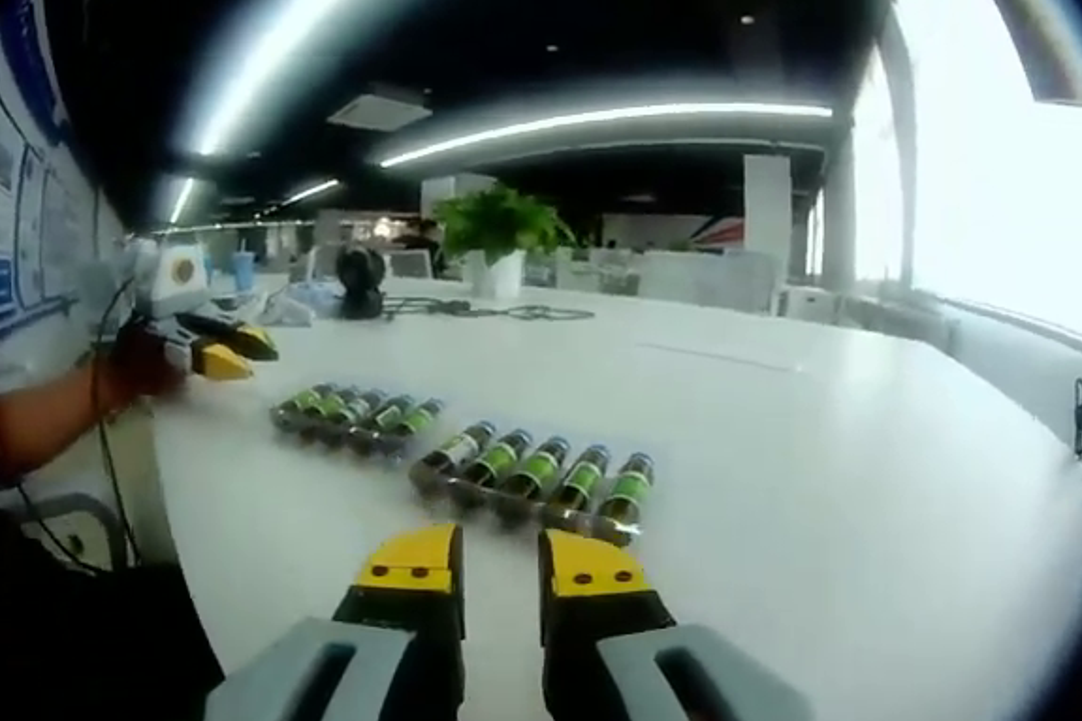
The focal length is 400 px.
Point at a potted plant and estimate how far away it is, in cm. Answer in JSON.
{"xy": [495, 224], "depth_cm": 97.1}
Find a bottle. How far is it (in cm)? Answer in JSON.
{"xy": [620, 507], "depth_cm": 15.9}
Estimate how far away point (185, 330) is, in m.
0.289
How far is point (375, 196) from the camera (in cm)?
563.1
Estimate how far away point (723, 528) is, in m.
0.158
